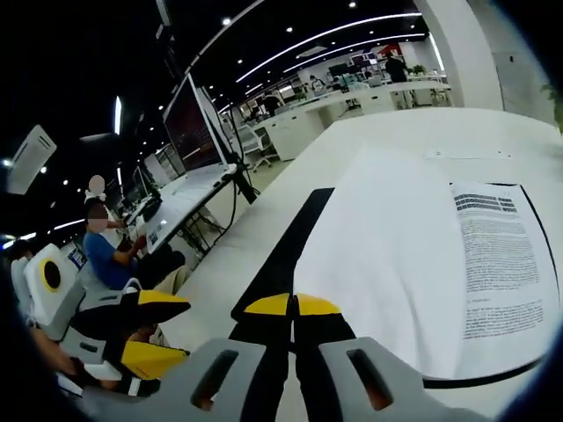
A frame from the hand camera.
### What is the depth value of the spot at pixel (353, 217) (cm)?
29.8 cm

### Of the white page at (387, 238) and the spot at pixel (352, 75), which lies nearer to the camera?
the white page at (387, 238)

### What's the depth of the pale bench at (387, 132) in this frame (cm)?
53.7 cm

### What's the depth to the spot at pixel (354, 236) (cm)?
26.5 cm

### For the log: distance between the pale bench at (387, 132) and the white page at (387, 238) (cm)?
49.2 cm

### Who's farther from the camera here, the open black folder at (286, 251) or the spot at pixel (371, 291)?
the open black folder at (286, 251)

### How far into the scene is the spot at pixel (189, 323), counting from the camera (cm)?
25.8 cm

